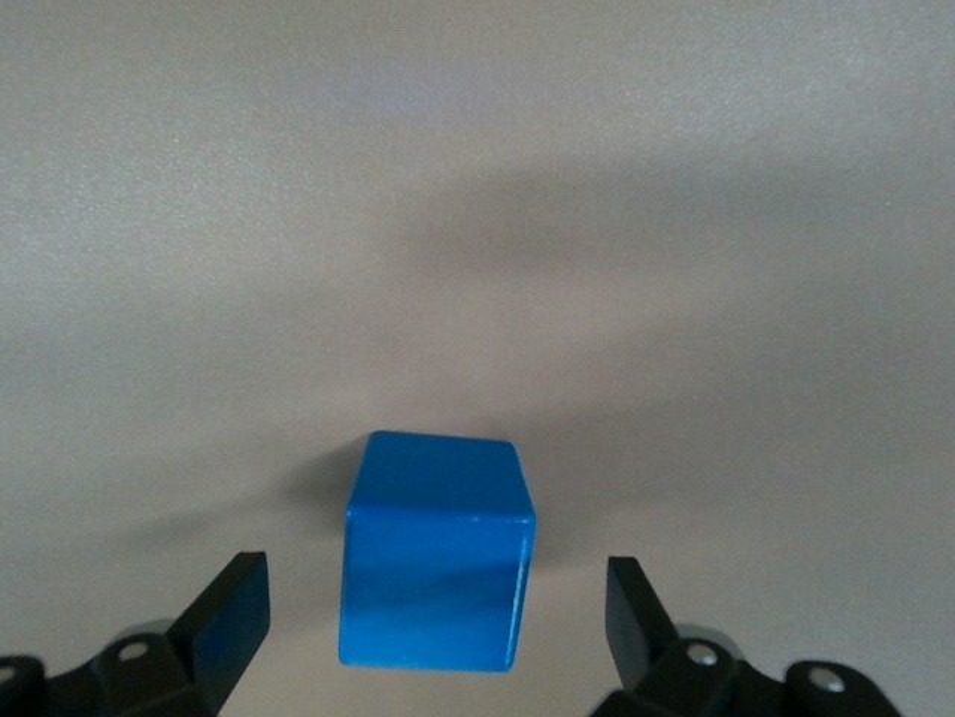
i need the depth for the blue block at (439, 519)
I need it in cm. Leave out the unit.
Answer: 14.9
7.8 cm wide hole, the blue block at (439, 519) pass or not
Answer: yes
